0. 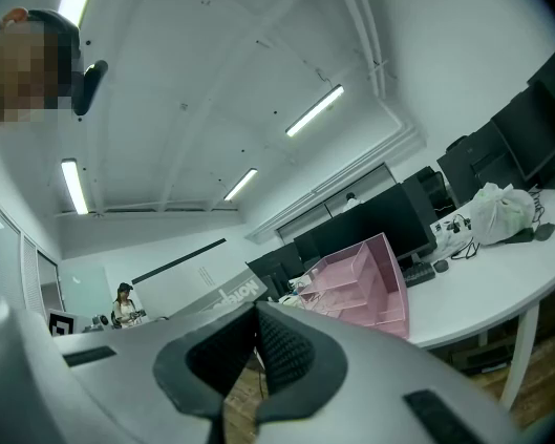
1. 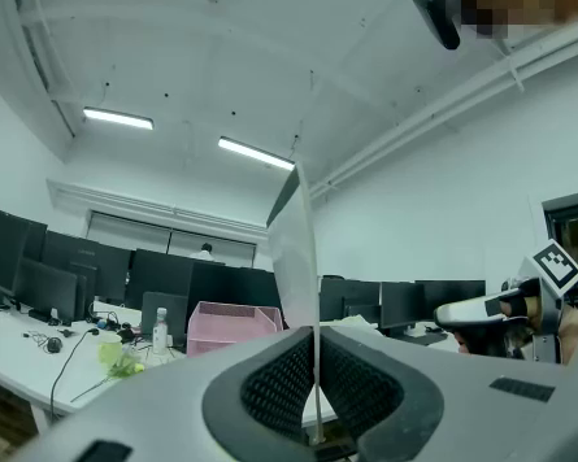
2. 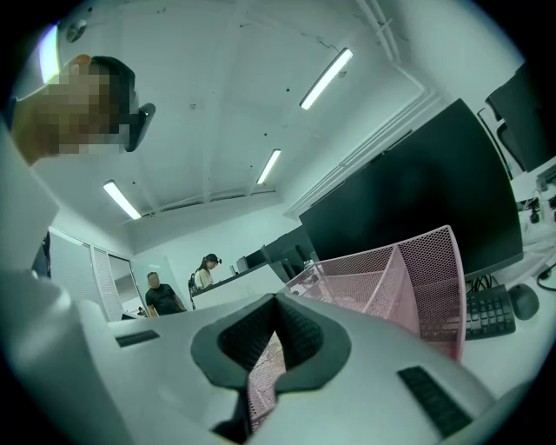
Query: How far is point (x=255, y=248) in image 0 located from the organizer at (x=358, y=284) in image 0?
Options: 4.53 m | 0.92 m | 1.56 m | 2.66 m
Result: 4.53 m
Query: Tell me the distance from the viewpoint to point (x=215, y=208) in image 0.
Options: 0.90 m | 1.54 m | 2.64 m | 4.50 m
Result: 4.50 m
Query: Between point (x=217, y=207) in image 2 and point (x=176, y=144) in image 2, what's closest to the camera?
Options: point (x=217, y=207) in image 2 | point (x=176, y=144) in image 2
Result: point (x=176, y=144) in image 2
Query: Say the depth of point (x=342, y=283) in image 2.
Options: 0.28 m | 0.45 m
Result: 0.28 m
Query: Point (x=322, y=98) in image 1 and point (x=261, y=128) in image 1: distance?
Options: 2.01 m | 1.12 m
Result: 1.12 m
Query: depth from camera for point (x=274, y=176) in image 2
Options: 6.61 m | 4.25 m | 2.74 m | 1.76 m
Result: 4.25 m
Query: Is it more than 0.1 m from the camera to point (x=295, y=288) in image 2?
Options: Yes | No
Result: Yes
